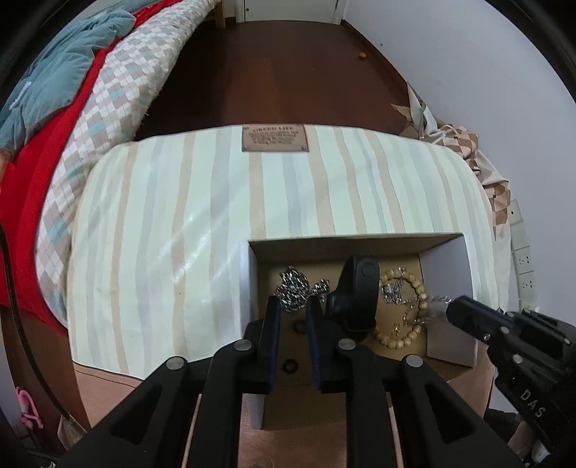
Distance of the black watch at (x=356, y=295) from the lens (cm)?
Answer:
14.5
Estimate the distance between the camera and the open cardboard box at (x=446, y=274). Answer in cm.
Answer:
16.6
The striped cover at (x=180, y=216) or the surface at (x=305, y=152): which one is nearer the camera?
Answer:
striped cover at (x=180, y=216)
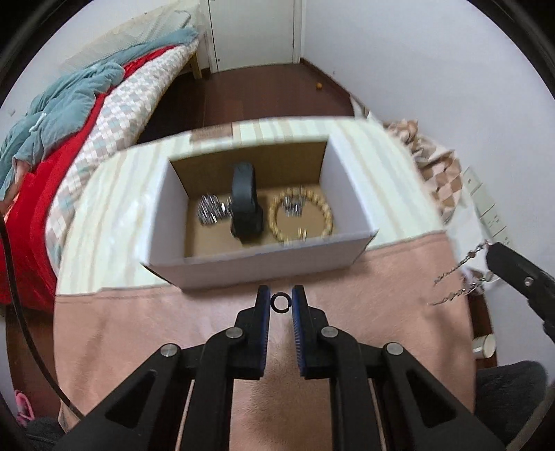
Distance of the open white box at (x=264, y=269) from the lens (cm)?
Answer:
17.6
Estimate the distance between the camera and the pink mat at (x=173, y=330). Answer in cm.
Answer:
17.9
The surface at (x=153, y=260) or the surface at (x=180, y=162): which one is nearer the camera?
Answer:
surface at (x=153, y=260)
